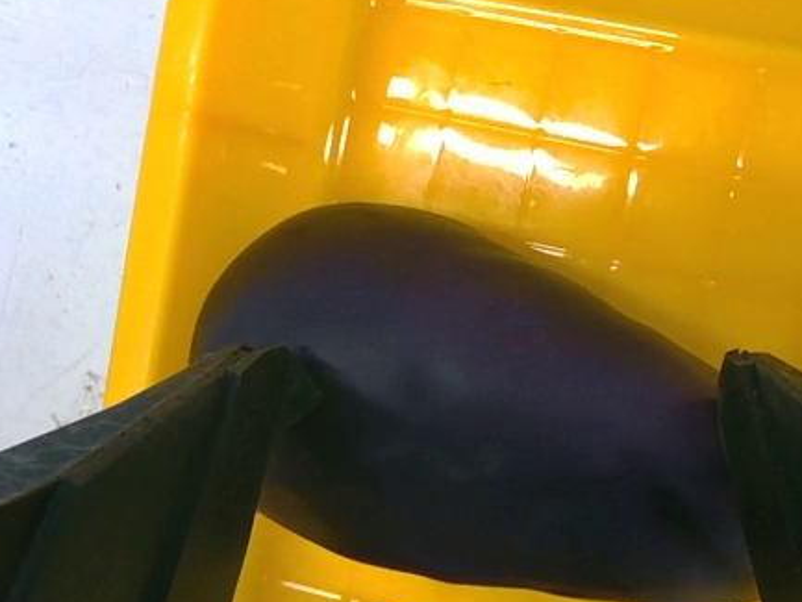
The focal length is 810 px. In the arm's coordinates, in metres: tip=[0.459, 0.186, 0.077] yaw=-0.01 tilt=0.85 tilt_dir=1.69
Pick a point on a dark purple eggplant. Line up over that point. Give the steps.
Dark purple eggplant: at (504, 462)
Going straight down, the gripper lands at: (496, 365)
Offset right in the image ≈ 0.003 m
Offset up in the image ≈ -0.015 m
Image right, in the arm's axes = (cos(yaw), sin(yaw)) = (cos(-0.01), sin(-0.01)) = (1.000, -0.010)
Image up, in the arm's axes = (-sin(yaw), cos(yaw)) = (0.010, 1.000)
Move = offset right × image right + offset up × image up = 0.003 × (1.000, -0.010) + (-0.015) × (0.010, 1.000) = (0.003, -0.015) m
Goal = tip + move = (0.459, 0.186) + (0.003, -0.015) = (0.462, 0.171) m
Length of the move = √(0.003² + (-0.015)²) = 0.015 m
Lined up before moving (within 0.02 m)? 0.015 < 0.02, so yes
